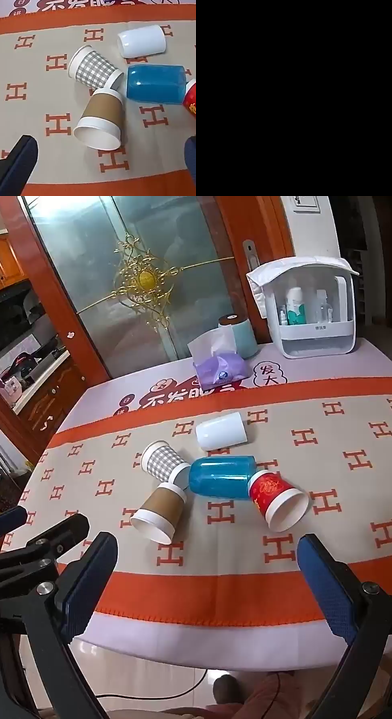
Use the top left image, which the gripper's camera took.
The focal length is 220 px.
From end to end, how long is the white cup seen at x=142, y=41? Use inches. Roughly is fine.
4 in
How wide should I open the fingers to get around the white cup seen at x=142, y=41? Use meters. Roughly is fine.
0.06 m
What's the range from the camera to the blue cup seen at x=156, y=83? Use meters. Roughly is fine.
0.37 m
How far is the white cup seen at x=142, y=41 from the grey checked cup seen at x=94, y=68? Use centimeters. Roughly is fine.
13 cm
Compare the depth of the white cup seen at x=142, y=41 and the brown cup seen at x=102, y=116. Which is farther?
the white cup
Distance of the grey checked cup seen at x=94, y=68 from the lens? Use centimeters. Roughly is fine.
38 cm
